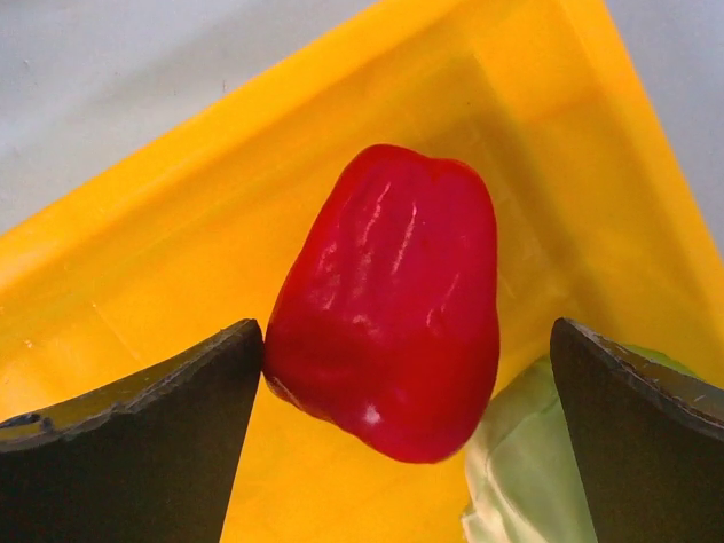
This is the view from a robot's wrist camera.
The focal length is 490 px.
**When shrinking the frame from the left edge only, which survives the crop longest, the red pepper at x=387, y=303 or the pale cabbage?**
the pale cabbage

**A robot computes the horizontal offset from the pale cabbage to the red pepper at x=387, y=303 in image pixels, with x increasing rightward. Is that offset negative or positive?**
negative

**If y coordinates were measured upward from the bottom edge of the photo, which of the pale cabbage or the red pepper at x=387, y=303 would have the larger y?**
the red pepper

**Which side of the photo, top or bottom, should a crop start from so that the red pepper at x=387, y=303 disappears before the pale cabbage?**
top

